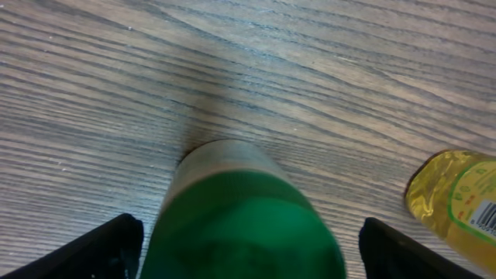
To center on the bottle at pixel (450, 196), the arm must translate right.
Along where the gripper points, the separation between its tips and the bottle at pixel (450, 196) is 1.9 inches.
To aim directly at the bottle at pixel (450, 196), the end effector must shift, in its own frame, down.
